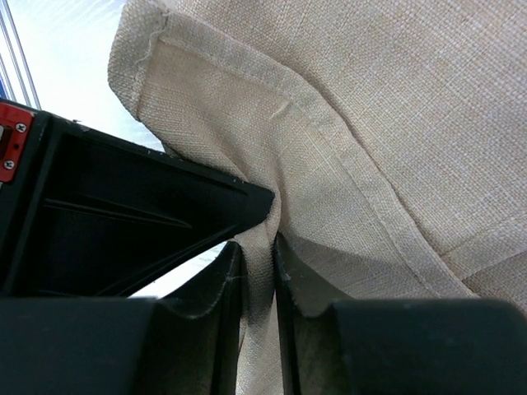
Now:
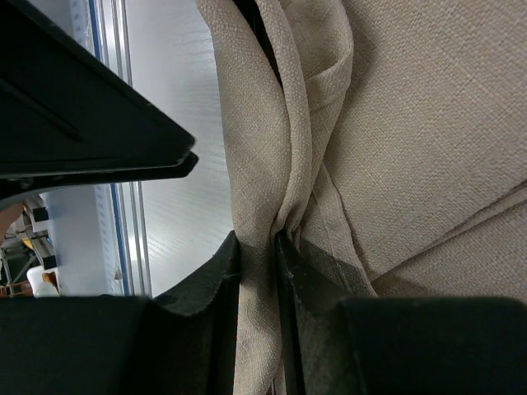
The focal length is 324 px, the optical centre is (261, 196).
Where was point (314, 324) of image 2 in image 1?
on the gripper
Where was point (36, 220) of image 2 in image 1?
out of view
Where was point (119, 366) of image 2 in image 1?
on the gripper
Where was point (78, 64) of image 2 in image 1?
moved
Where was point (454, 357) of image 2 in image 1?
on the gripper
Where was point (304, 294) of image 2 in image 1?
on the gripper
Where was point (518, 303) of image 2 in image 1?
on the gripper
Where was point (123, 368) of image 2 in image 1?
on the gripper
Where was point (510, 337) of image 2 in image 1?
on the gripper
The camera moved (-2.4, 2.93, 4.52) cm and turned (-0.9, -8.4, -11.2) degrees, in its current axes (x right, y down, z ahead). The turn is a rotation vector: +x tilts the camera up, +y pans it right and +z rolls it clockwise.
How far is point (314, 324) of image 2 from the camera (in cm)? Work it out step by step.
Same point in image 1: it moves with the camera, so can't triangulate
Depth: about 5.3 cm
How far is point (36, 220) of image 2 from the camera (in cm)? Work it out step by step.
Same point in image 1: out of view, so can't triangulate
Depth: about 68.0 cm
